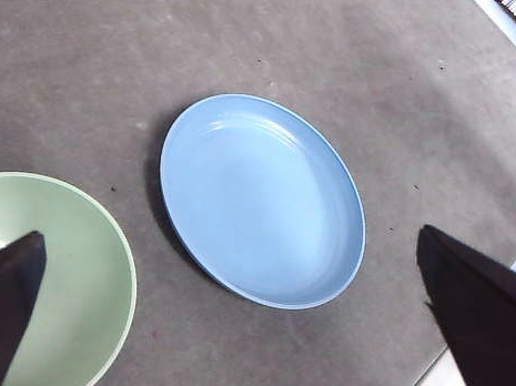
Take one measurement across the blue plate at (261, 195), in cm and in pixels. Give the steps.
Physical span ≈ 19.9 cm
Opposite edges: (178, 117), (347, 286)
Apparent span = √((347 − 178)² + (286 − 117)²) = 239 px
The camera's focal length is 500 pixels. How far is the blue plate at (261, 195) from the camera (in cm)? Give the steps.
Distance = focal length × physical span / apparent span = 500 × 19.9 / 239 = 41.6 cm
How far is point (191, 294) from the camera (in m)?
0.376
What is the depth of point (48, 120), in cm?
40.2
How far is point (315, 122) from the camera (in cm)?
55.6
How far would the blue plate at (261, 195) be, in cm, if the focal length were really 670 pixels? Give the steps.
Distance = focal length × physical span / apparent span = 670 × 19.9 / 239 = 55.8 cm
